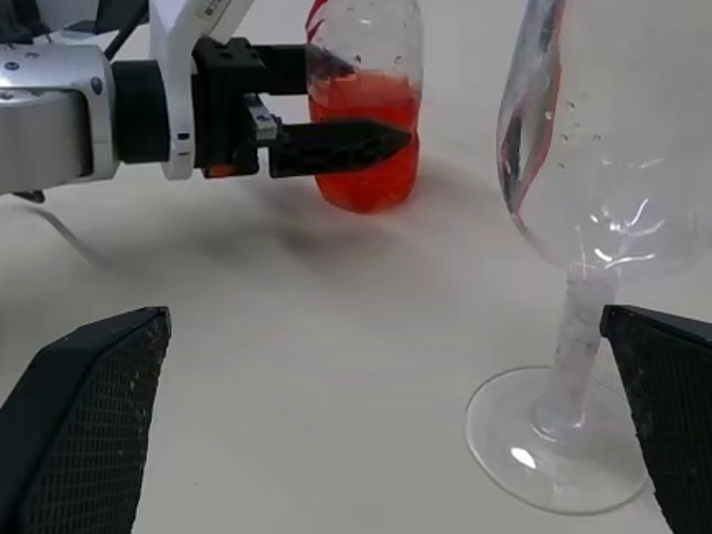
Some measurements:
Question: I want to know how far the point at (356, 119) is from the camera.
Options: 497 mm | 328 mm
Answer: 328 mm

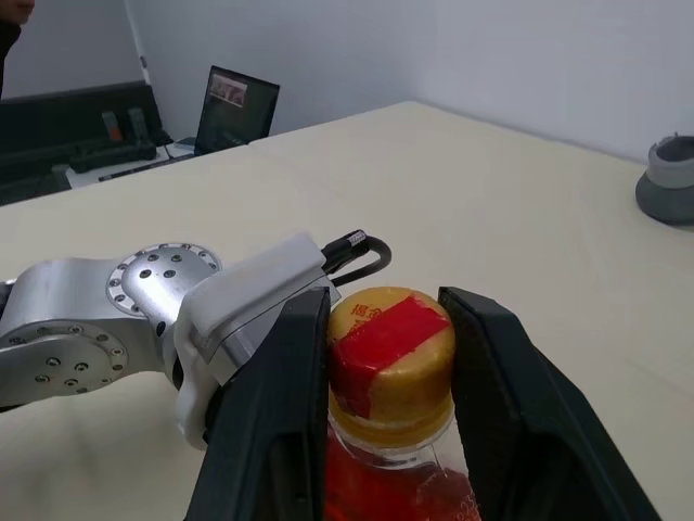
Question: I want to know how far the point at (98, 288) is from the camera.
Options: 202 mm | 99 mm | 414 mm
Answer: 202 mm

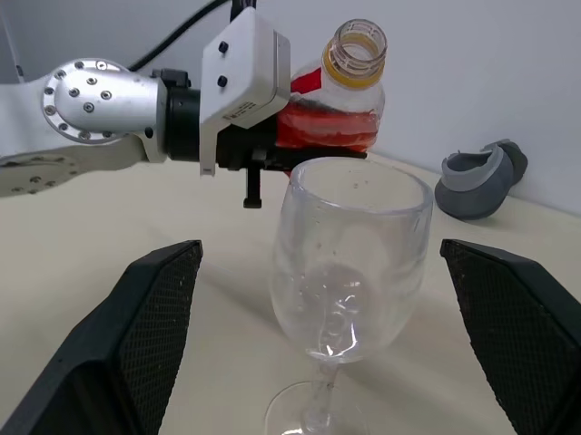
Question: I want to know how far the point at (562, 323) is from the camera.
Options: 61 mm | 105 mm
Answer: 61 mm

